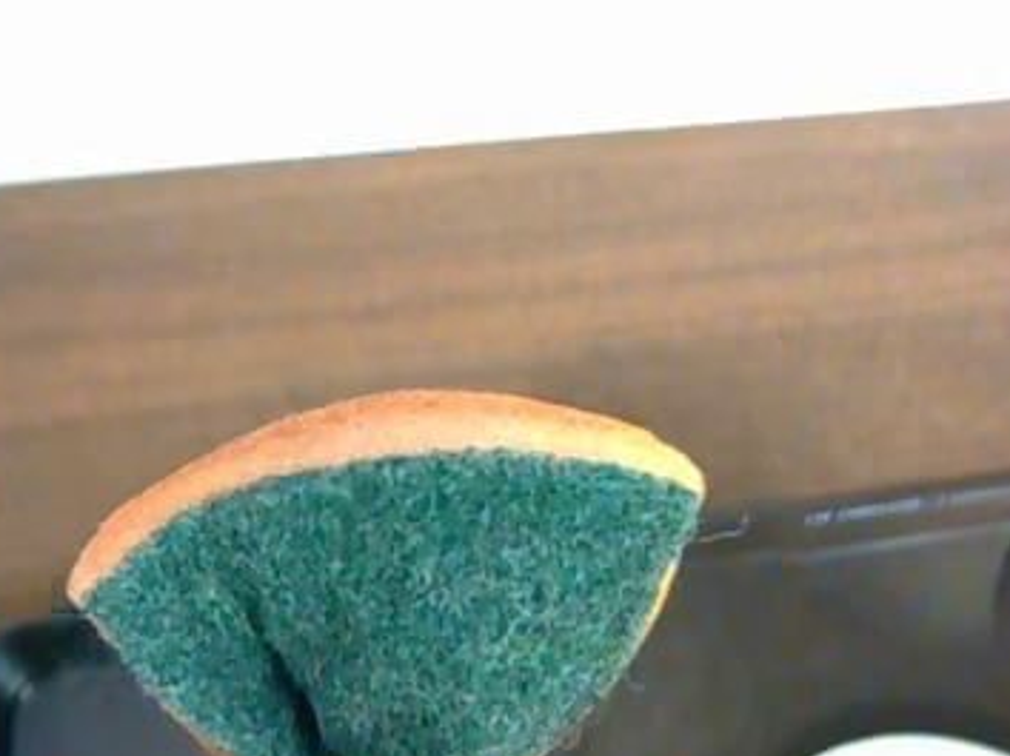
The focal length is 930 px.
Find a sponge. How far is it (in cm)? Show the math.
Pixel: (375, 591)
Edges: (251, 438), (582, 718)
Apparent span = √((582 - 251)² + (718 - 438)²) = 434 px
True span ≈ 3.9 cm
Depth = focal length × true span / apparent span = 930 × 3.9 / 434 = 8.4 cm
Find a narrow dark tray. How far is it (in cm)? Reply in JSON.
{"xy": [863, 614], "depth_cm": 38.7}
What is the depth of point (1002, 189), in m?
0.52
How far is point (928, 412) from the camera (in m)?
0.44
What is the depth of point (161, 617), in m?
0.08
